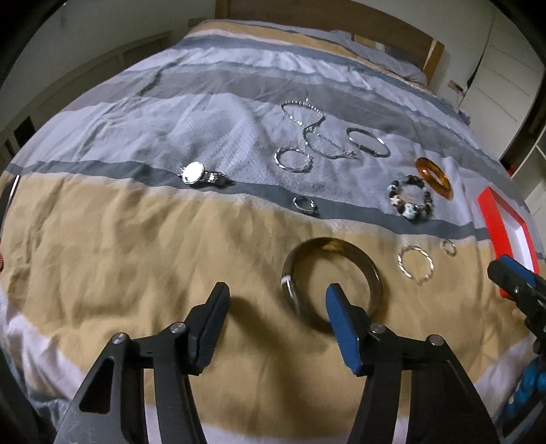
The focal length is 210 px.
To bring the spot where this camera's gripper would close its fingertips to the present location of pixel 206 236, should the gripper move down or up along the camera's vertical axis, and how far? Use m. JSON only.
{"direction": "up", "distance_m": 0.032}

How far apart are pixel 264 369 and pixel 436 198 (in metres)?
0.282

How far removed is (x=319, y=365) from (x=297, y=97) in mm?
379

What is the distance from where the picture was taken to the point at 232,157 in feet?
0.666

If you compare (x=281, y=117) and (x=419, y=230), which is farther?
(x=281, y=117)

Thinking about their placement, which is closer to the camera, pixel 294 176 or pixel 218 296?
pixel 218 296

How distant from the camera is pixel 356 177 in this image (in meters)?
0.215

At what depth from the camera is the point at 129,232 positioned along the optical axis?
0.464 feet

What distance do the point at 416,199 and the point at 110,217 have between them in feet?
1.057

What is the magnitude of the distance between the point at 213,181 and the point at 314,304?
0.135 meters

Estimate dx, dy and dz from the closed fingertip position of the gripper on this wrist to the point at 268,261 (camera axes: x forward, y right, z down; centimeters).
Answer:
(1.6, -0.6, -1.5)

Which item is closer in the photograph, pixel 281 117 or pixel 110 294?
pixel 110 294

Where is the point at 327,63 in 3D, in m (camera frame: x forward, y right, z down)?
(0.590, 0.189, -0.641)

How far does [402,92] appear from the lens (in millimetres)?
591

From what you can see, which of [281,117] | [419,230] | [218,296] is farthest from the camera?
[281,117]

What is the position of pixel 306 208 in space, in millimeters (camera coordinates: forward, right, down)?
(183, 26, -22)

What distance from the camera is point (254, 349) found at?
0.117 m

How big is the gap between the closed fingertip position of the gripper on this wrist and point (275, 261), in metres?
0.021

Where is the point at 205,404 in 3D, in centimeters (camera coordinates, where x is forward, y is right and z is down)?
(9.0, -4.3, 10.4)

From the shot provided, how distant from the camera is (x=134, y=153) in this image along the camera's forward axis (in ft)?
0.610

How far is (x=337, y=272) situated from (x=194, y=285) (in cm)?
10.3

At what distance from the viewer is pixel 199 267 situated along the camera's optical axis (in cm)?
13.9

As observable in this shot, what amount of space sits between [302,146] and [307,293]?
0.555 ft

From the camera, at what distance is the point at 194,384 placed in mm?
98

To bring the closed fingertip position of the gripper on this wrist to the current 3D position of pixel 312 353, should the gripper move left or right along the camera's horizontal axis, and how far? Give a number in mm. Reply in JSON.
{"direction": "right", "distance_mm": 23}

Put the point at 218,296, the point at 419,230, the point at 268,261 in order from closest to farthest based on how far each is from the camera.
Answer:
the point at 218,296
the point at 268,261
the point at 419,230

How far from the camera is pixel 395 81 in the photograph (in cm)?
72.5
